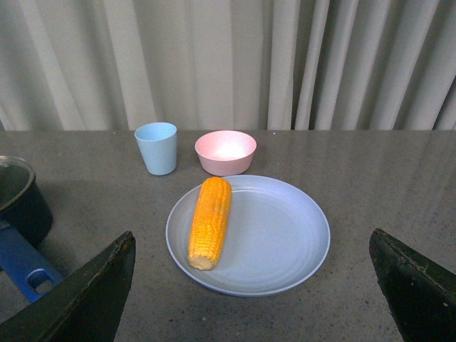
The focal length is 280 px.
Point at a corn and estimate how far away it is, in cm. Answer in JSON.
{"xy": [209, 224], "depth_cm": 37.2}
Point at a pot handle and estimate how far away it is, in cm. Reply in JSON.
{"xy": [33, 276], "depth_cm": 26.0}
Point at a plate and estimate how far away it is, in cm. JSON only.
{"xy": [276, 246], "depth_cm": 39.2}
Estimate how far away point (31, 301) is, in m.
0.241
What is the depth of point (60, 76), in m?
0.652
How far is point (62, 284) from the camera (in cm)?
7.2
